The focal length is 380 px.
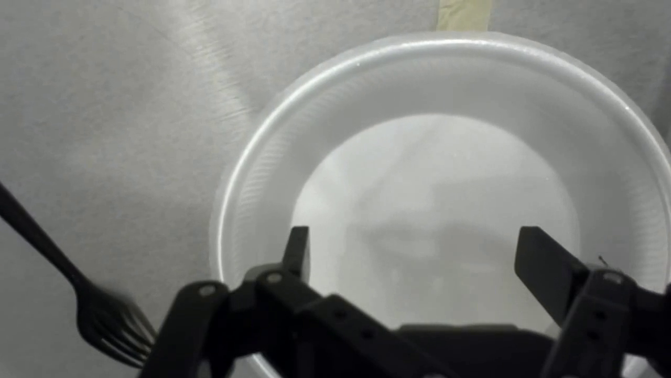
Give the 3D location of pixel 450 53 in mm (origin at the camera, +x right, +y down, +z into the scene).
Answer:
(47, -58, 162)

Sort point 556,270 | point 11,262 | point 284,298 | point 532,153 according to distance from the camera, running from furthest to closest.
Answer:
1. point 11,262
2. point 532,153
3. point 556,270
4. point 284,298

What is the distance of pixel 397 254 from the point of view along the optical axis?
21.1cm

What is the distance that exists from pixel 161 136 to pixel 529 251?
0.622ft

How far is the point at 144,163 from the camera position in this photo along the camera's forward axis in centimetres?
21.7

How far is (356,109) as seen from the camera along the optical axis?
186mm

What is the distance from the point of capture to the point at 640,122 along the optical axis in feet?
0.499

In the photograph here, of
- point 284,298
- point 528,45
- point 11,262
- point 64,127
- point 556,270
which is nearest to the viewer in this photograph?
point 284,298

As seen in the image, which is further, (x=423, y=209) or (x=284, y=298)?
(x=423, y=209)

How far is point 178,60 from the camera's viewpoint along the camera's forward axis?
20.0 cm

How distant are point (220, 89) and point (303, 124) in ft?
0.172

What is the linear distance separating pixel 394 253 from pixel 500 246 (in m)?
0.055

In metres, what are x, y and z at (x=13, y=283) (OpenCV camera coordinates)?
(-0.211, 0.060, 0.250)

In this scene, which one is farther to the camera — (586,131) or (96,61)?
(96,61)

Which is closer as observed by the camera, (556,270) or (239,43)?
(556,270)

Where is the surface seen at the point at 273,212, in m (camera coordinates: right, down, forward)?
(-0.034, 0.012, 0.203)

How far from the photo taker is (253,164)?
0.603 ft

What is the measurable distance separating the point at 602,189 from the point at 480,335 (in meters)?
0.126

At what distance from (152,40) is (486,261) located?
8.21 inches

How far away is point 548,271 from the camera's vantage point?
0.136 metres

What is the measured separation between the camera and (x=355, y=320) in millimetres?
90

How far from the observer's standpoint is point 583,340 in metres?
0.083

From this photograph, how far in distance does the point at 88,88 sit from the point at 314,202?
13.8 cm
